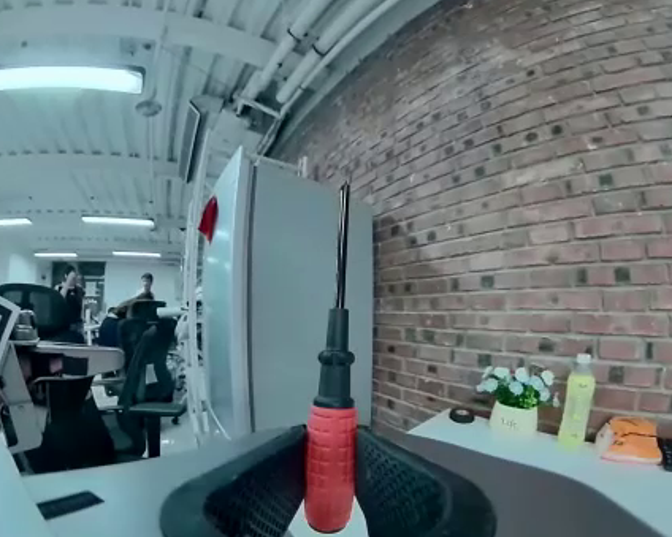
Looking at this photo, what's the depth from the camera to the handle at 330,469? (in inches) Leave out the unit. 3.2
